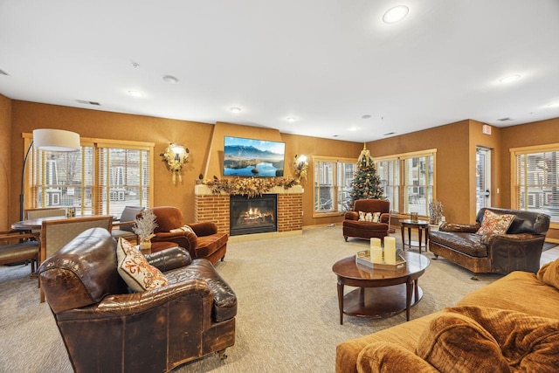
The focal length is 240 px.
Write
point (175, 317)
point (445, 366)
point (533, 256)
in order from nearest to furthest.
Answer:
point (445, 366) → point (175, 317) → point (533, 256)

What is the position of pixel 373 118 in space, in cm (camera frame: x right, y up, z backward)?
(206, 149, -516)

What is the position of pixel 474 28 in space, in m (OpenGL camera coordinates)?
(1.85, 1.50, -2.23)

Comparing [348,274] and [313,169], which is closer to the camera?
[348,274]

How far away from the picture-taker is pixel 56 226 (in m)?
2.65

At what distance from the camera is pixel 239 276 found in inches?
128

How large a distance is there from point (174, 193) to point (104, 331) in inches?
165

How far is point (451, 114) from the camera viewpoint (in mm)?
4859

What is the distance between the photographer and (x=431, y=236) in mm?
3934

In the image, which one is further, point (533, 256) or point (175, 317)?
point (533, 256)

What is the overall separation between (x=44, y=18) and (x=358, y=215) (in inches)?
218

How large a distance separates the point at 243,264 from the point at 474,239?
340 cm

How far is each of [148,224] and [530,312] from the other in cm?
334

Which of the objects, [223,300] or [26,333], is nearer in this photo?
[223,300]

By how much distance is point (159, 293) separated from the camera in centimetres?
146

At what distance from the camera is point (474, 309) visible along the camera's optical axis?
2.82ft

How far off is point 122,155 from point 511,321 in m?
5.81

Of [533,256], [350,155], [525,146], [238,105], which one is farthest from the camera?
[350,155]

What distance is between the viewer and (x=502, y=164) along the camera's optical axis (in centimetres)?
580

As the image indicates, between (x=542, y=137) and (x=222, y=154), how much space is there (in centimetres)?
713

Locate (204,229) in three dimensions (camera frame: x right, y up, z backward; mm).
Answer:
(-1228, -704, -3867)

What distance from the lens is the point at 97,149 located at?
15.3 feet

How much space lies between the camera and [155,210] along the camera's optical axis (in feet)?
12.0
